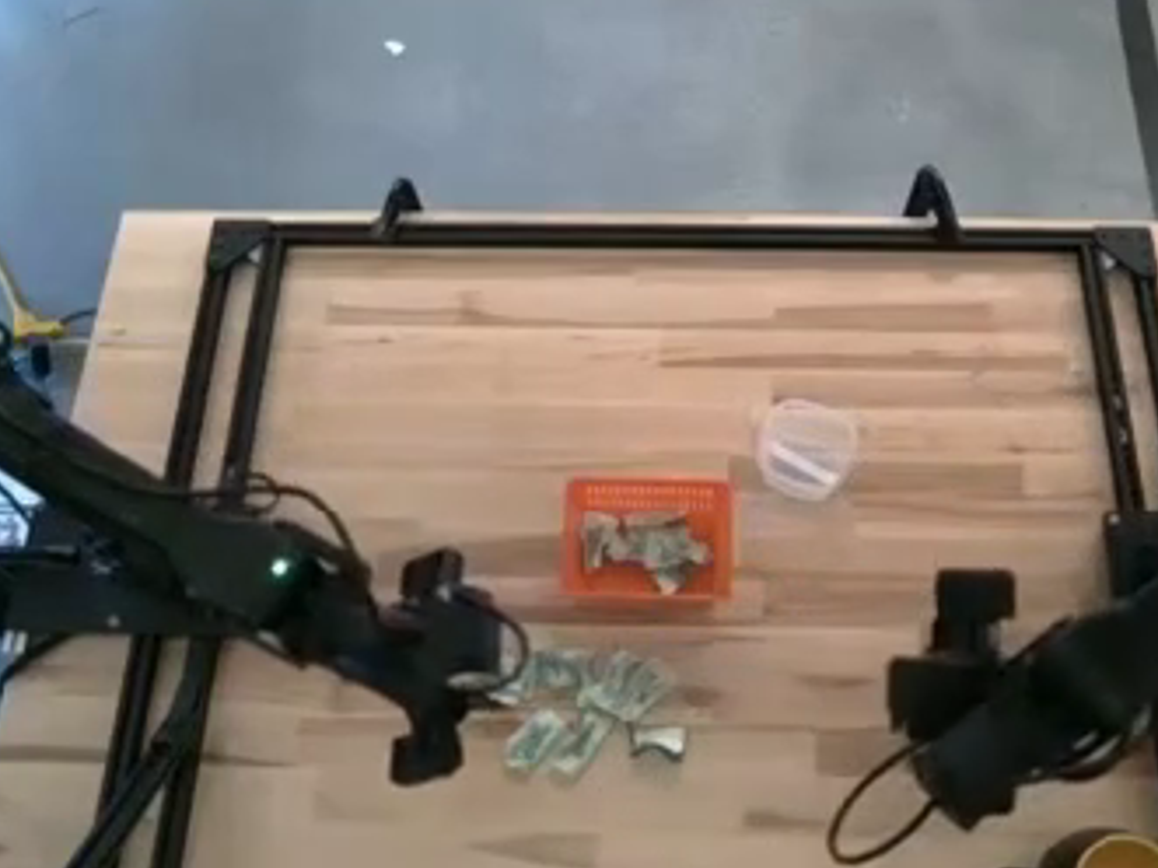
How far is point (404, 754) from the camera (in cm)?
82.3
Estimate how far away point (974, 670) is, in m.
0.818
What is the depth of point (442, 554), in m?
0.896
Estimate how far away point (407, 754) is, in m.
0.821
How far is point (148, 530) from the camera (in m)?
0.705
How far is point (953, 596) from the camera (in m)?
0.863
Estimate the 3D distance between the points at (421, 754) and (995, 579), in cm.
45.5
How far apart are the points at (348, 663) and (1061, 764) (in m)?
0.471
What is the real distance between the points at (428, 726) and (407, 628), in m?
0.130
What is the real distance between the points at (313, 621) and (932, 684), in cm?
44.3
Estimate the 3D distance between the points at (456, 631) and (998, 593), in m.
0.417
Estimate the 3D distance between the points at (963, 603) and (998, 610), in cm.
3.1
